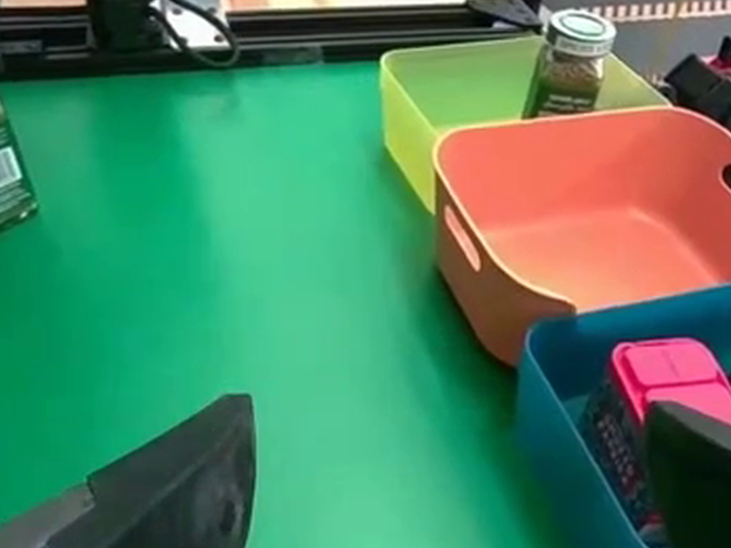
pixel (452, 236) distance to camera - 39.3 centimeters.
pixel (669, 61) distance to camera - 289.1 centimeters.
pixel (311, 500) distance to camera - 32.4 centimeters.
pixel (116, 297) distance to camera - 41.2 centimeters.
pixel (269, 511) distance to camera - 31.9 centimeters.
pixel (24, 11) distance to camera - 66.3 centimeters.
